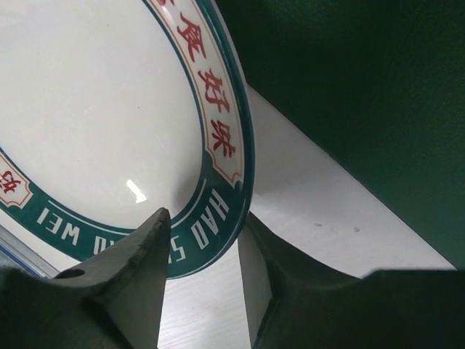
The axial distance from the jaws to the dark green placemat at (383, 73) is 0.010 m.
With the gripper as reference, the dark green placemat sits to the right.
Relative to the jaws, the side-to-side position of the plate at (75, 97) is 0.061 m left.
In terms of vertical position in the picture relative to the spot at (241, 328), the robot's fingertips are further up.
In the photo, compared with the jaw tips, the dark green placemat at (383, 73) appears higher.
